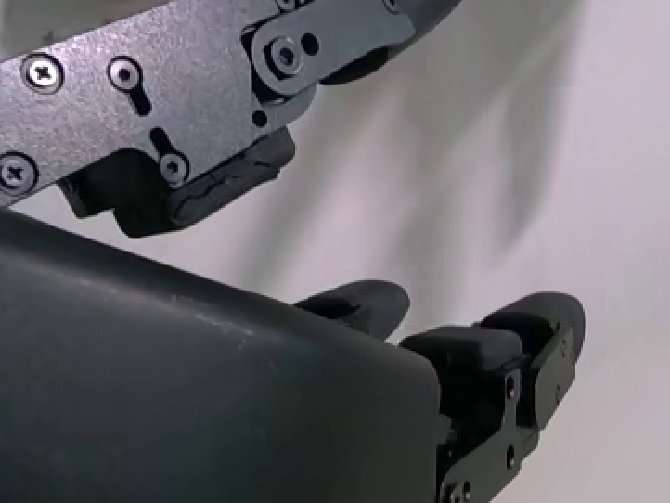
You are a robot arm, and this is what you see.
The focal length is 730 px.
The photo places the point at [373, 192] at a depth of 14.2 inches.
As the crow flies, the point at [425, 47] to the point at [550, 149] is 5.4 inches.
From the viewpoint of this photo, the point at [539, 175] is 17.0 inches away.
Comparing how far the point at [511, 45] and the point at [661, 39] are from the camera, the nearer is the point at [511, 45].
The camera's distance to the point at [559, 494] comes out to 39.8 inches.
From the lens, the point at [550, 149] is about 16.6 inches away.
The point at [425, 47] has a depth from the camera of 12.6 inches.
